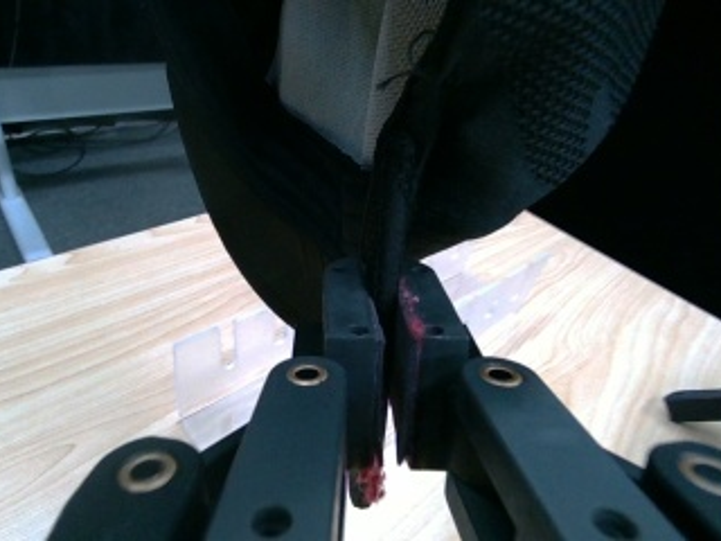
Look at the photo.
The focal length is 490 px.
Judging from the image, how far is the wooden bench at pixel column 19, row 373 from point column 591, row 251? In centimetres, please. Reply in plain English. Roughly 54.6 centimeters.
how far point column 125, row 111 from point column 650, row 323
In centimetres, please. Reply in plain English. About 157.8 centimeters.
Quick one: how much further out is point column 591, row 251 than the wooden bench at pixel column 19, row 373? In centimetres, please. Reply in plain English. Estimated 26.3 centimeters.
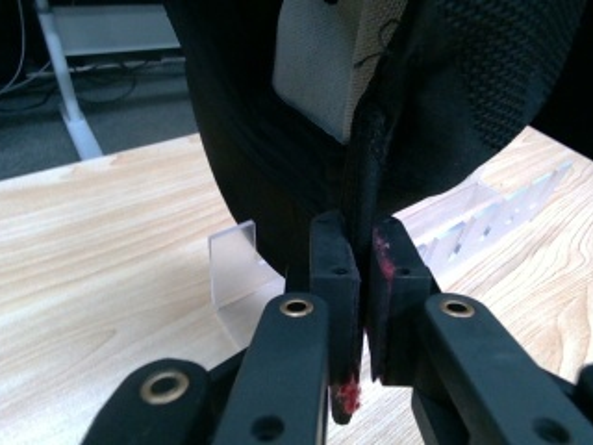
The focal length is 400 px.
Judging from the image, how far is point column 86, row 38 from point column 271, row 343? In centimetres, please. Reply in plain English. Roughly 161.5 centimeters.
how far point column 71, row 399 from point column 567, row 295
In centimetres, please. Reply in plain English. About 34.3 centimeters.
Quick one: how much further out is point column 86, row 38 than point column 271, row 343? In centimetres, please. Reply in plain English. Estimated 130.7 centimeters.
